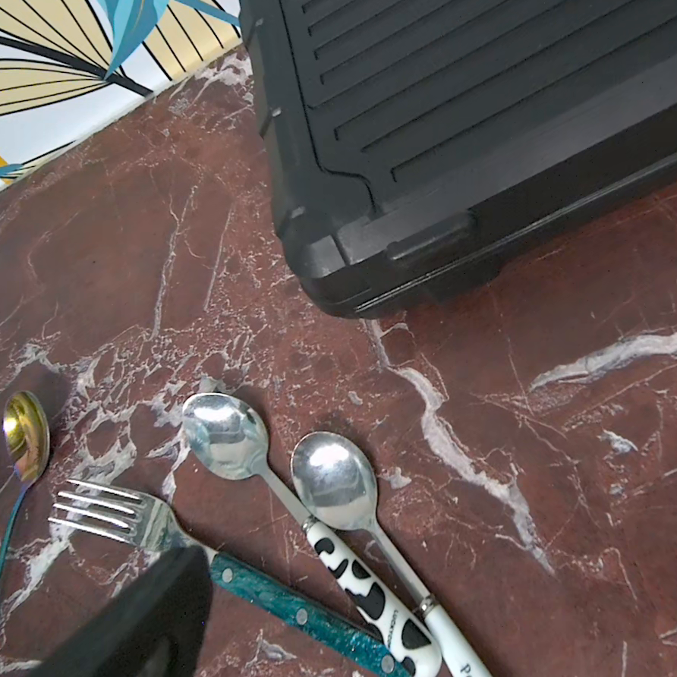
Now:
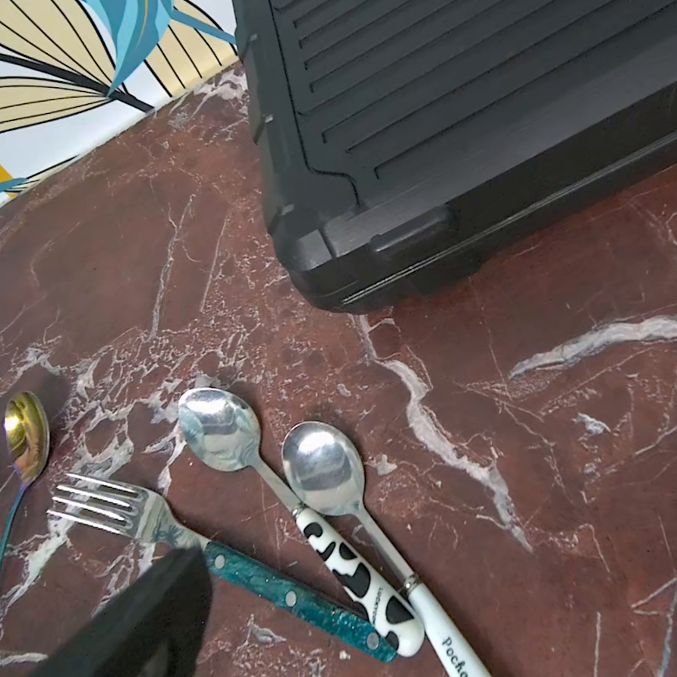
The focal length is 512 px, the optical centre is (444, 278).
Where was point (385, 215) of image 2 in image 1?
[403, 222]
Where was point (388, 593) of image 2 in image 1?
[404, 615]
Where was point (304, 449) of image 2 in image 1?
[315, 462]
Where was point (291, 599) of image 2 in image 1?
[301, 617]
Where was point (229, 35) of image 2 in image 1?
[232, 16]
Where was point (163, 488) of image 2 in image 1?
[168, 495]
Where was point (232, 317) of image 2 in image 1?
[237, 317]
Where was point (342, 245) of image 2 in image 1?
[357, 252]
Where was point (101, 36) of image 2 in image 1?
[97, 16]
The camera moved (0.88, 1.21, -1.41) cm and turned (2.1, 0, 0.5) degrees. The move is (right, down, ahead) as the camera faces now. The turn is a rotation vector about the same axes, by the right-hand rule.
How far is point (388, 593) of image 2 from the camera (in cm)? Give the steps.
Same point in image 1: (404, 615)
Lens distortion: small, but non-square pixels can throw off triangulation
Depth ≈ 22.8 cm
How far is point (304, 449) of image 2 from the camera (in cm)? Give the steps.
Same point in image 1: (315, 462)
Lens distortion: small, but non-square pixels can throw off triangulation
Depth ≈ 26.3 cm
